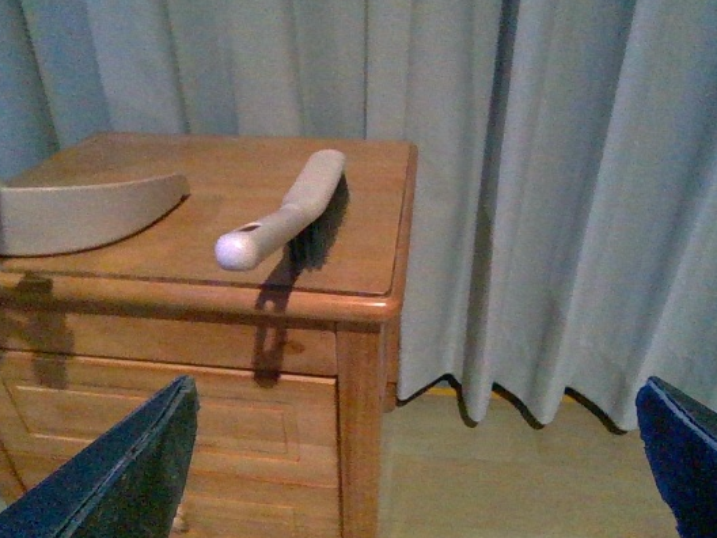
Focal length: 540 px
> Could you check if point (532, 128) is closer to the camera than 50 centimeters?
No.
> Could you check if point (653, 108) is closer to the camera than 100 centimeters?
Yes.
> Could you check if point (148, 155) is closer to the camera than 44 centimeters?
No.
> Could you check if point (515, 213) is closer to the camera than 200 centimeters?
Yes.
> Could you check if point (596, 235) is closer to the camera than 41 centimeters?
No.
